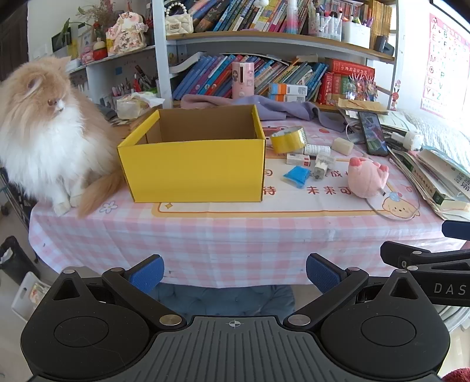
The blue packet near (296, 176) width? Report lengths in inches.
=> 1.5 in
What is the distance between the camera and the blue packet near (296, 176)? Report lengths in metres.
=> 0.423 m
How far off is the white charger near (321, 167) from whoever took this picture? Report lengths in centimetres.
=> 43.1 cm
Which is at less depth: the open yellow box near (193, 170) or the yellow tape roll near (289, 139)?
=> the open yellow box
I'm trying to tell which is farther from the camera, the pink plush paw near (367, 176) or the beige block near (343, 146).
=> the beige block
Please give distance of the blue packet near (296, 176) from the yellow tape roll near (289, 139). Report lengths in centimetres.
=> 10.8 cm
